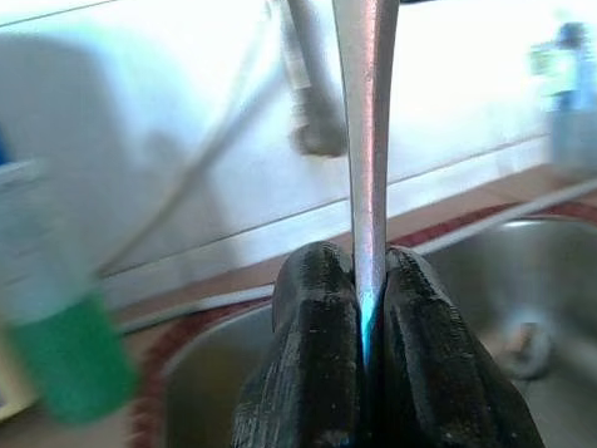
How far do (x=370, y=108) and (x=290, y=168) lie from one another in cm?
43.3

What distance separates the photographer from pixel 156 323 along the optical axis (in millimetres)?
436

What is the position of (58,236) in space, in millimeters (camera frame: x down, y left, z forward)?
(8, 144, 311)

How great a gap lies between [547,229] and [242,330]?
293 millimetres

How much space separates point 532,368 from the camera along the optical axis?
46.0 cm

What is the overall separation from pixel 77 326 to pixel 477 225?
1.136ft

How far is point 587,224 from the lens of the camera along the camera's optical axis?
429mm

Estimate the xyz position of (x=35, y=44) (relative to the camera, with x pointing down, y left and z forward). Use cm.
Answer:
(-15.0, 21.9, 43.8)

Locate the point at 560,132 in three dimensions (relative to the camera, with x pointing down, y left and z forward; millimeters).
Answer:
(-89, -253, 479)

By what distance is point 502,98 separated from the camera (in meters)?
0.55

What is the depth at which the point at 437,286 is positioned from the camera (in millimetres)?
77

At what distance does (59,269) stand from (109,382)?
3.24 inches

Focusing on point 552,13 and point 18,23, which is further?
point 552,13

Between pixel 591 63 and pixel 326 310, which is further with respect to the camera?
pixel 591 63

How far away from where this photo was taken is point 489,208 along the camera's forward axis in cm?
49.5

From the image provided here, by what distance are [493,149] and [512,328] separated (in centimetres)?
20.0

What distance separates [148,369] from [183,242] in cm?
15.1

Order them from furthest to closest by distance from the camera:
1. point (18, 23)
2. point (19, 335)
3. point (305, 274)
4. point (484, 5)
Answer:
point (484, 5)
point (18, 23)
point (19, 335)
point (305, 274)

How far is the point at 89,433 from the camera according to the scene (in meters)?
0.32

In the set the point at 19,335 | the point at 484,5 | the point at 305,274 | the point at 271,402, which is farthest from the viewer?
the point at 484,5

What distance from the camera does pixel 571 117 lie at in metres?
0.47

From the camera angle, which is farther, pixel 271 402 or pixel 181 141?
pixel 181 141

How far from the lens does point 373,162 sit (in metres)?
0.08
